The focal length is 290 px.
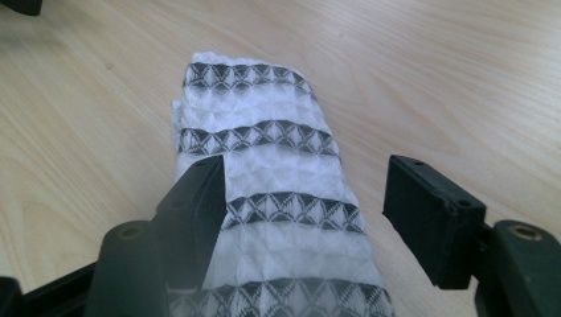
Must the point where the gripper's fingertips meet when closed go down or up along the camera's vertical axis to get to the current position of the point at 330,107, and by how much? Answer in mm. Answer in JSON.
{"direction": "up", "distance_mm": 36}

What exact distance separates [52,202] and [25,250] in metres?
0.023

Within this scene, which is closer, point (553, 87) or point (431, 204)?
point (431, 204)

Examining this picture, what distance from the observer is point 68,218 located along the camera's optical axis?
0.451ft

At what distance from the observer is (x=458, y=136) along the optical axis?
157 millimetres

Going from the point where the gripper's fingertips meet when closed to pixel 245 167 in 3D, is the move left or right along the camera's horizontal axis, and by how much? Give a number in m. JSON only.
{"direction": "left", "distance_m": 0.024}

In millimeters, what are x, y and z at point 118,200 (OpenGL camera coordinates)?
(-80, -21, -142)

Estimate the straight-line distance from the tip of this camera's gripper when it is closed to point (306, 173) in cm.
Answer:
1.3

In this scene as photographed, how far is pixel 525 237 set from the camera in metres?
0.061

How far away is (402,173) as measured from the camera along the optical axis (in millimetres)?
84

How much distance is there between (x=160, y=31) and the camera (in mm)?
213

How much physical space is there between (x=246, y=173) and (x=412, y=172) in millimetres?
67

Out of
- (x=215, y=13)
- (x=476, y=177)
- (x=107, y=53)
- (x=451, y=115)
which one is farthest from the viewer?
(x=215, y=13)

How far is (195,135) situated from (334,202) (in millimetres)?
71

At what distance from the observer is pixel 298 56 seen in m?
0.194

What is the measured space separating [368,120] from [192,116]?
3.78 inches

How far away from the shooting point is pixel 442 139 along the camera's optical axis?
15.6 cm

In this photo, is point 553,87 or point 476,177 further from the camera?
point 553,87

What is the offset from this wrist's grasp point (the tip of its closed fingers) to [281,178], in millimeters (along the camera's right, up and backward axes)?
(-8, -2, -9)

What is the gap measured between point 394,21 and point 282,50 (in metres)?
0.089

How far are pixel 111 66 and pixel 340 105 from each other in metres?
0.155

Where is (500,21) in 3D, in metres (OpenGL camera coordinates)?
(0.161, 0.100, -0.208)

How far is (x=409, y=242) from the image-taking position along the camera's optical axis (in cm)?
8.3

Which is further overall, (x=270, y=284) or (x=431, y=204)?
(x=270, y=284)

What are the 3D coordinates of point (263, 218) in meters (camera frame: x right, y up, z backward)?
(-0.006, -0.023, -0.111)

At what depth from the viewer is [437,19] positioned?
0.212 metres

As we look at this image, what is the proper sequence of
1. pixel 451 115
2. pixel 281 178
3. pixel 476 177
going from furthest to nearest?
pixel 451 115 → pixel 476 177 → pixel 281 178
